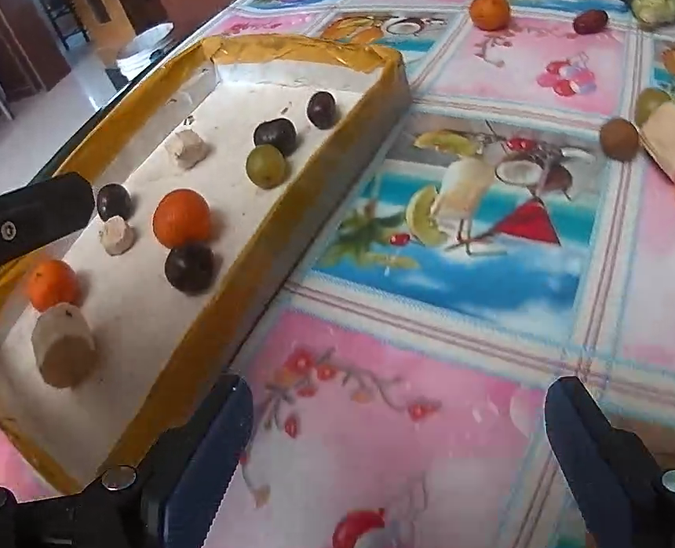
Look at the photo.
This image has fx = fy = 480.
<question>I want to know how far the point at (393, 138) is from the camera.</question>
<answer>10.9 inches</answer>
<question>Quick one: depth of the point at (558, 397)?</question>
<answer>4.1 inches</answer>
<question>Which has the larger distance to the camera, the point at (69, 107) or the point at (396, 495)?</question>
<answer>the point at (69, 107)</answer>
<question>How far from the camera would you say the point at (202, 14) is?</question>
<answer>59.6 inches</answer>
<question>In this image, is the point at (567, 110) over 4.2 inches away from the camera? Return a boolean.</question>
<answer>true</answer>
